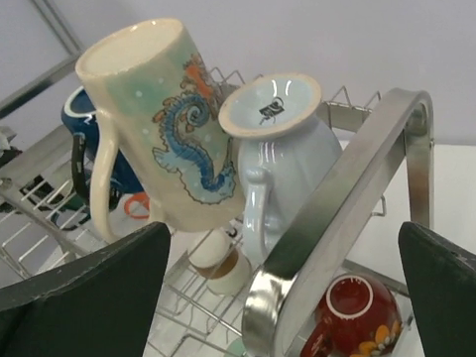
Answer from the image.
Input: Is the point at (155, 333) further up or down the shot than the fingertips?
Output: down
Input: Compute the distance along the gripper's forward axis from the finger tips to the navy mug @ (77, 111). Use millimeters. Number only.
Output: 167
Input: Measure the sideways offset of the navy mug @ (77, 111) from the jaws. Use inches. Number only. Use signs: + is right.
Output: -7
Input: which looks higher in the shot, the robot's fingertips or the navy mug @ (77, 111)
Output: the navy mug @ (77, 111)
